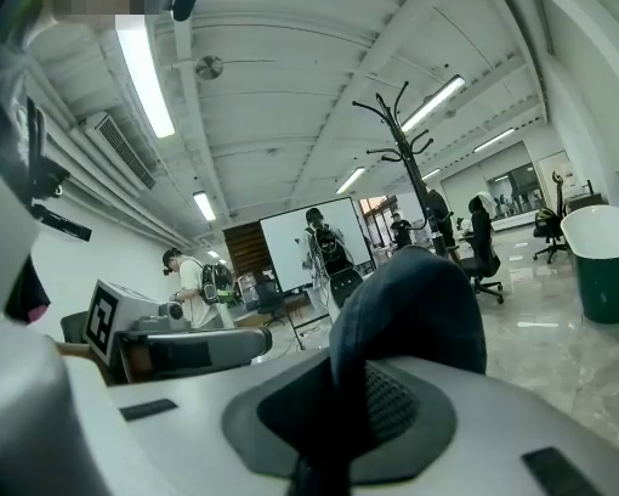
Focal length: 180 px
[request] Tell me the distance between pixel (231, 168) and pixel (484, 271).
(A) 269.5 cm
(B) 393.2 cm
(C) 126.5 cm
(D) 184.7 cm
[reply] (B)
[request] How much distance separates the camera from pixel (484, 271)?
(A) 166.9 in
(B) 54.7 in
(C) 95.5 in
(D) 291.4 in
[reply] (B)
